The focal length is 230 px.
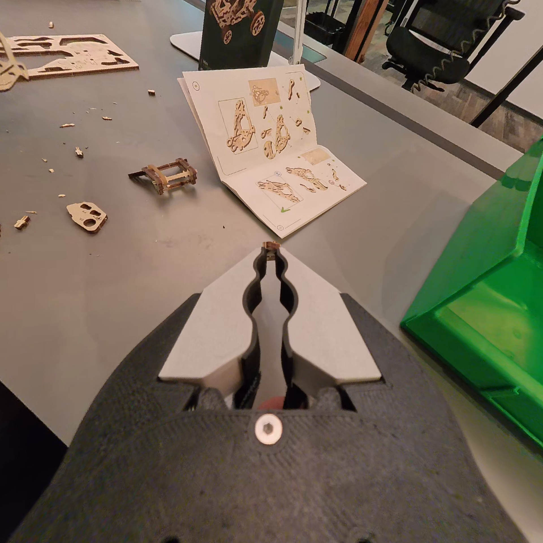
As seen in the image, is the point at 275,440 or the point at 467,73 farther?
the point at 467,73

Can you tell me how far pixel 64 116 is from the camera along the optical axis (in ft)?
0.763

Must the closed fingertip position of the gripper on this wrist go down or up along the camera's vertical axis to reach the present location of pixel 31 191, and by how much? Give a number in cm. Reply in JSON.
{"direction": "up", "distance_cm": 4.9}

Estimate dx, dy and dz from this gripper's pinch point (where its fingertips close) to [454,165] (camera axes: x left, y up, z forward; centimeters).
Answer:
(-30.1, 16.0, 22.4)

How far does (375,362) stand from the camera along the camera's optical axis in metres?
0.068

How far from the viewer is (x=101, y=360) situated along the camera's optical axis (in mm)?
138

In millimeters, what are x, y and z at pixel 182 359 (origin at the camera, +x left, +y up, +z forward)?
(27, -26, 68)

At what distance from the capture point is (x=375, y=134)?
370mm

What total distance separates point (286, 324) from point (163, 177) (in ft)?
0.596

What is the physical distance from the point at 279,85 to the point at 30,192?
259 millimetres

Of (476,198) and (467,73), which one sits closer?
(476,198)

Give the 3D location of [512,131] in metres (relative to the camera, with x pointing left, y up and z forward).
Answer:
(-2.798, 1.629, 2.644)

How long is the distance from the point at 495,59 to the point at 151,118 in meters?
4.626

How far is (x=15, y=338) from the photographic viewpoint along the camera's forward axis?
0.134 m

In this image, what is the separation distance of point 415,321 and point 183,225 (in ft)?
0.650

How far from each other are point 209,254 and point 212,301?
109 millimetres

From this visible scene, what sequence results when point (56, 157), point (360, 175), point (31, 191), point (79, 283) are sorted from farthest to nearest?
point (360, 175) > point (56, 157) > point (31, 191) > point (79, 283)

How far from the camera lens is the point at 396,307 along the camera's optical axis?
207 millimetres

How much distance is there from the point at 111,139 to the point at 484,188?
51.6 cm

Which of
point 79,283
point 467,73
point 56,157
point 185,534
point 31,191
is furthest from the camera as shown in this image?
point 467,73

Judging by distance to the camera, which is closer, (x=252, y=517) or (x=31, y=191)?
(x=252, y=517)

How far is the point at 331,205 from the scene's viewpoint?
25.3cm

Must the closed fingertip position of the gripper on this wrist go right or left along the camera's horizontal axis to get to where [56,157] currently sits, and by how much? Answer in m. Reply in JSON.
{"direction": "left", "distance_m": 0.194}

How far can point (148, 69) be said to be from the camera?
0.313 m

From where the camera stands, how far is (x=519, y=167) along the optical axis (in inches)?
9.33

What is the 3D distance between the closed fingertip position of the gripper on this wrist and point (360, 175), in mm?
220

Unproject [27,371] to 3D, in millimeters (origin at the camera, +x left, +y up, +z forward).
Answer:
(137, -56, 127)
